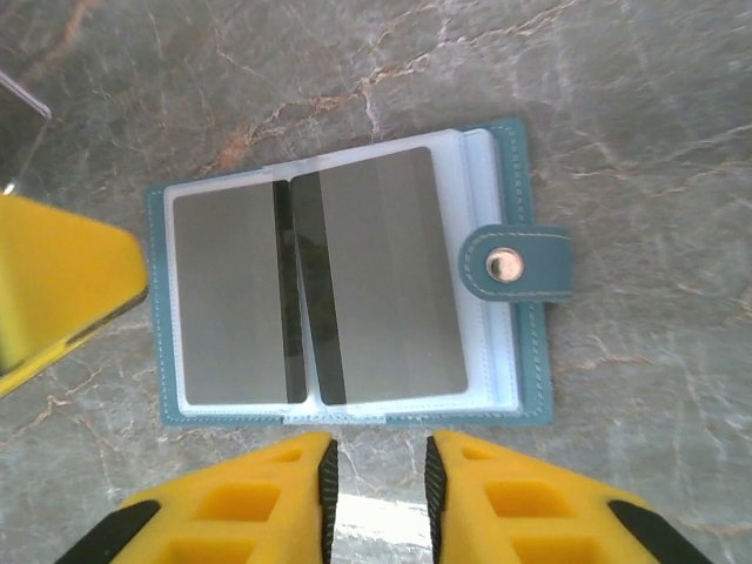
[request] Along the viewing direction, how far away is the round metal snap at pixel (505, 264)? Report lengths in centimetres. Roughly is fine.
[reply] 13 centimetres
[request] Judging by the image, how wide do you think the round metal snap at pixel (505, 264) is? Report lengths in centimetres. Roughly is fine.
[reply] 1 centimetre
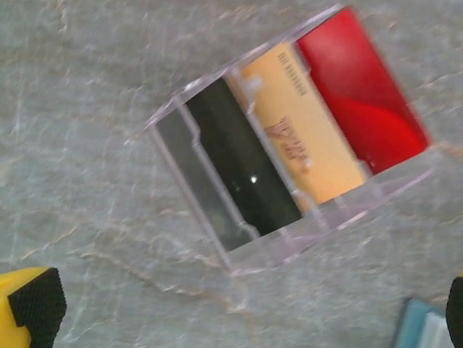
[request] Along the viewing direction, how far away is the red card at pixel (381, 129)? Report lengths in centimetres. Roughly is fine.
[reply] 21 centimetres
[request] Judging by the image, how wide do you think the red card at pixel (381, 129) is? Report lengths in centimetres. Roughly is fine.
[reply] 4 centimetres
